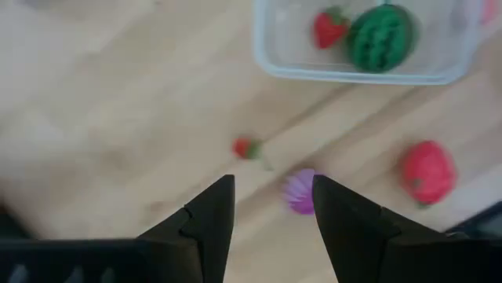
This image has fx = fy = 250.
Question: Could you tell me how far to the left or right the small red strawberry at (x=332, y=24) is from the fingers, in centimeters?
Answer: Just about 6.9 centimeters right.

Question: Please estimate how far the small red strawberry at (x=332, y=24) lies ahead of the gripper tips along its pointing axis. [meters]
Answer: Still 0.184 meters.

